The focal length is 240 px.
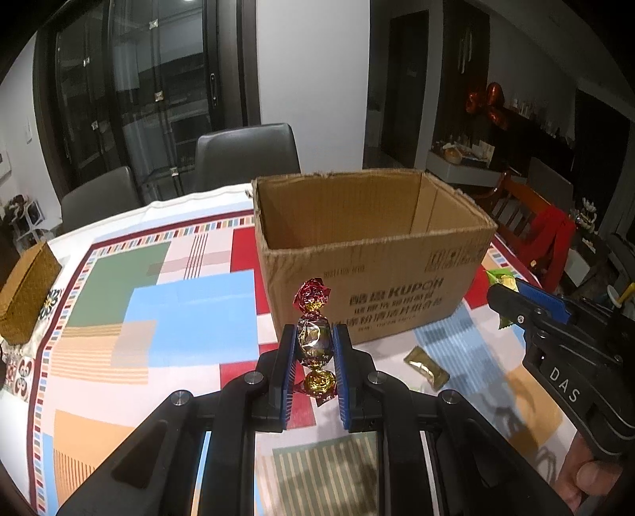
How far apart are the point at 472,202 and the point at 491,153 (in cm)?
262.2

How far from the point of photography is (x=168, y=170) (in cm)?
125.3

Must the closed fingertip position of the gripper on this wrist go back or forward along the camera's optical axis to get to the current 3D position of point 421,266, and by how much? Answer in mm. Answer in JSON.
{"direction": "forward", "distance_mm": 68}

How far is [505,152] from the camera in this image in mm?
1970

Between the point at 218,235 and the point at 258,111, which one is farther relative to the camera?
the point at 258,111

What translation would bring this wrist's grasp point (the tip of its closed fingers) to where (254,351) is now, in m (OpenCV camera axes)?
(-0.070, 0.060, 0.138)

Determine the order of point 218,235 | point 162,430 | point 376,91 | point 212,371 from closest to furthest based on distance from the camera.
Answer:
point 162,430 < point 212,371 < point 218,235 < point 376,91

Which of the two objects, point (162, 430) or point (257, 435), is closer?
point (162, 430)

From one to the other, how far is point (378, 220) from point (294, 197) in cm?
12.6

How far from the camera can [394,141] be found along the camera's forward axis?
2888mm

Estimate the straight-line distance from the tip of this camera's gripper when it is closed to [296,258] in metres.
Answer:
0.055

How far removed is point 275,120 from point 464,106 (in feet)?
6.784

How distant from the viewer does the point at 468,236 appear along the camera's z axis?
0.618ft

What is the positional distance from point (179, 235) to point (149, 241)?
0.077 m

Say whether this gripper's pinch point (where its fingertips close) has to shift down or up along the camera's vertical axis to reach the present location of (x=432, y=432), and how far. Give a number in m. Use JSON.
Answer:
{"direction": "down", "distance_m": 0.020}

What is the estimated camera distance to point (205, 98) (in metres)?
1.004

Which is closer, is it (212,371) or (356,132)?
(212,371)

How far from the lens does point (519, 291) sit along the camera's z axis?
12.9 cm

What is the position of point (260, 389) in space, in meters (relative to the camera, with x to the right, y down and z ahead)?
(-0.018, 0.041, 0.075)

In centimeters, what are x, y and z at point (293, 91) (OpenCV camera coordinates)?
(-11.1, -92.1, 101.3)

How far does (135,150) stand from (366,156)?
2.696 m

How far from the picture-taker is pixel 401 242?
0.573 ft

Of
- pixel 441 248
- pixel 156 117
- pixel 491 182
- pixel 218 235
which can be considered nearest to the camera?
pixel 441 248

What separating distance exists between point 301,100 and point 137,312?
1.235 m

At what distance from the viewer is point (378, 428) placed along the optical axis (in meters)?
0.065

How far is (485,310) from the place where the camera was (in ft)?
0.992

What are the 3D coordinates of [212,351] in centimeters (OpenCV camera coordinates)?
(-12.4, 9.8, 26.6)
